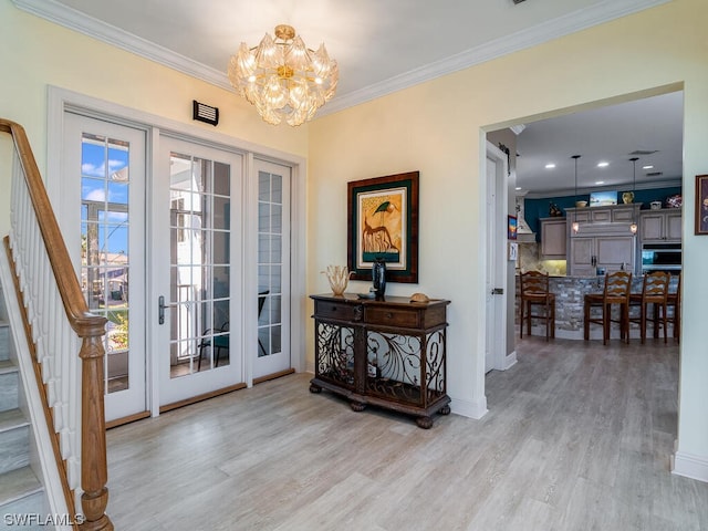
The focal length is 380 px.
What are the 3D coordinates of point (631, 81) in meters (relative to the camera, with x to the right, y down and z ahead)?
(1.82, -1.21, 2.50)

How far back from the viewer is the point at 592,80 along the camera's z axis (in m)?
2.63

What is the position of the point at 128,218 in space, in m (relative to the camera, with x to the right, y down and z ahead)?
(-1.83, -0.38, 3.09)

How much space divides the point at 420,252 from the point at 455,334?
790mm

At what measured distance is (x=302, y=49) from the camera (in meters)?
2.37

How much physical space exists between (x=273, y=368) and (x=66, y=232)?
7.63ft

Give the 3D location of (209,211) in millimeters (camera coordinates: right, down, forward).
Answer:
(-1371, -510, 3613)

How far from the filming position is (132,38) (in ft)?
9.53

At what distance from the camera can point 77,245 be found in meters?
2.79

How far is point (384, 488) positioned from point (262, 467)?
31.0 inches

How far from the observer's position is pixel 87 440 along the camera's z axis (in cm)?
138

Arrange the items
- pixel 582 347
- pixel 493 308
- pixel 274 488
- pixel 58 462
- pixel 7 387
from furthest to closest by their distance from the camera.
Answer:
pixel 582 347
pixel 493 308
pixel 274 488
pixel 7 387
pixel 58 462

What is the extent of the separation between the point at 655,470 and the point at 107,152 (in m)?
4.43

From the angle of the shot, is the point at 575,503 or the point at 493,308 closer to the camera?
the point at 575,503

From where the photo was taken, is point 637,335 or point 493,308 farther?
point 637,335

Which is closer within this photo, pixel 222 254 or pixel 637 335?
pixel 222 254

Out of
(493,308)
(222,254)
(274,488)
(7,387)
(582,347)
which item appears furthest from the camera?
(582,347)

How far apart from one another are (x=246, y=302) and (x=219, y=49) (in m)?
2.26

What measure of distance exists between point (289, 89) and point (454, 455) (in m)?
2.70

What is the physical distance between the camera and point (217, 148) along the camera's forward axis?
12.0 feet

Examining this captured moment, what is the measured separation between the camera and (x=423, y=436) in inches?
113

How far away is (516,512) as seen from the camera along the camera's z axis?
6.57ft

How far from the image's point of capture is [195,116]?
3348mm
